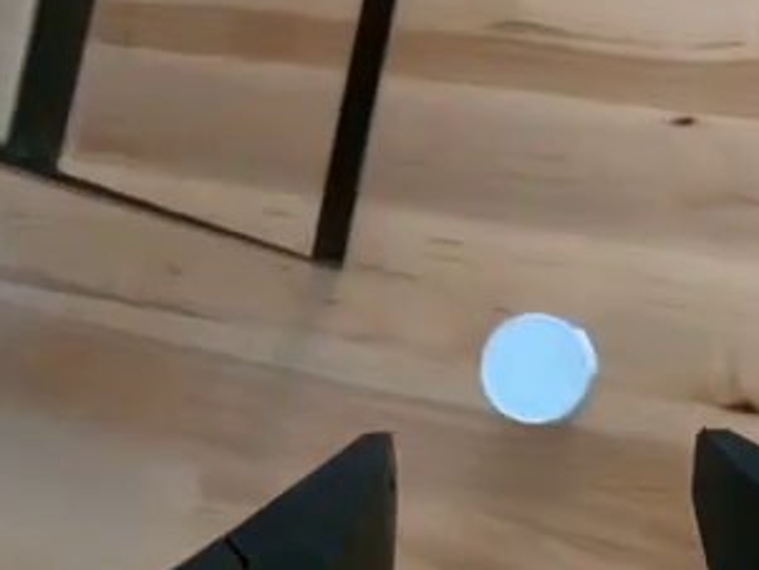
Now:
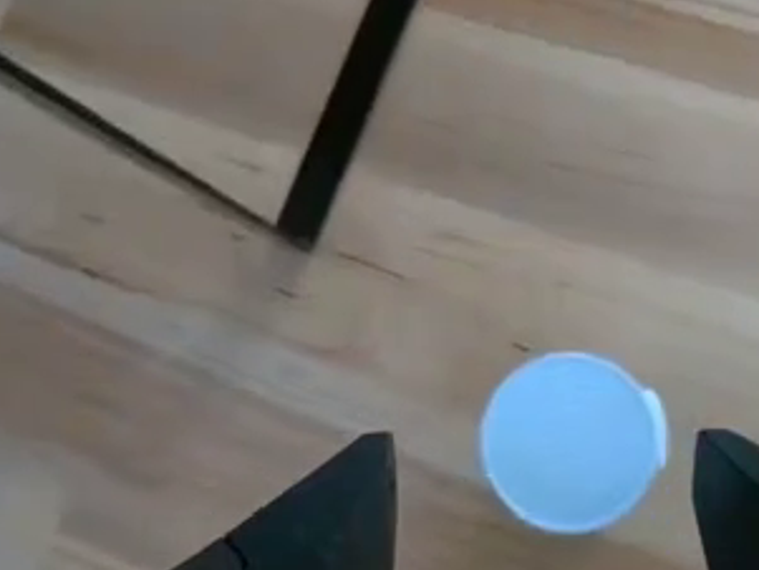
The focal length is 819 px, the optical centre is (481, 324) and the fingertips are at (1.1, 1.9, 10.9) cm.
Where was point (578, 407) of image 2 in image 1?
[536, 346]
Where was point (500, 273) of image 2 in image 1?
[478, 261]
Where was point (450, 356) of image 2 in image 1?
[452, 326]
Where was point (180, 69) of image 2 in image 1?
[214, 151]
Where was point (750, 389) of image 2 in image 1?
[662, 314]
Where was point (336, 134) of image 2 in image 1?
[342, 180]
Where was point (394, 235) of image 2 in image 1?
[398, 246]
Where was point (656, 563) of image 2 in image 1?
[611, 438]
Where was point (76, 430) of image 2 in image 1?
[198, 426]
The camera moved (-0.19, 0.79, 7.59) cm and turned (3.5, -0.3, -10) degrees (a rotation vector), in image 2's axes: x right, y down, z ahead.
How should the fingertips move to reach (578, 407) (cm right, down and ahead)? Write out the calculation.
Same point in image 1: (536, 346)
Lens distortion: small
With the camera's turn undone = (536, 346) rotated by (-3.5, 0.3, 10) degrees = (531, 406)
Disparity in x = 531 - 578 = -47 px
Pixels from centre = 531 - 481 = 50 px
Depth = (focal length × move right - pixels from centre × move ahead) / disparity = (819 × (-0.19) - 50 × 7.59) / (-47) = (-155.61 - 379.5) / (-47) = -535.11 / (-47) = 11.4 cm
Right of the camera = (x - centre x) × depth / focal length = (578 - 481) × 11.4 / 819 = 1.4 cm
Down from the camera = (y - centre y) × depth / focal length = (407 - 324) × 11.4 / 819 = 1.2 cm
From the fingertips = (right, down, depth) - fingertips = (1.4, 1.2, 11.4) - (1.1, 1.9, 10.9) = (0.3, -0.7, 0.5) cm
Would the fingertips close on that exact spot? maybe
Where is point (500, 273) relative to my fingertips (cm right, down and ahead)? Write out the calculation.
Same point in image 1: (478, 261)
Lens distortion: small
With the camera's turn undone = (478, 261) rotated by (-3.5, 0.3, 10) degrees = (489, 312)
Disparity in y = 312 - 273 = 39 px
Pixels from centre = 312 - 324 = -12 px
Depth = (focal length × move down - pixels from centre × move ahead) / disparity = (819 × 0.79 - (-12) × 7.59) / 39 = (647.01 - (-91.08)) / 39 = 738.09 / 39 = 18.9 cm
Right of the camera = (x - centre x) × depth / focal length = (500 - 481) × 18.9 / 819 = 0.4 cm
Down from the camera = (y - centre y) × depth / focal length = (273 - 324) × 18.9 / 819 = -1.2 cm
From the fingertips = (right, down, depth) - fingertips = (0.4, -1.2, 18.9) - (1.1, 1.9, 10.9) = (-0.7, -3.1, 8.0) cm
Would the fingertips close on that exact spot? no
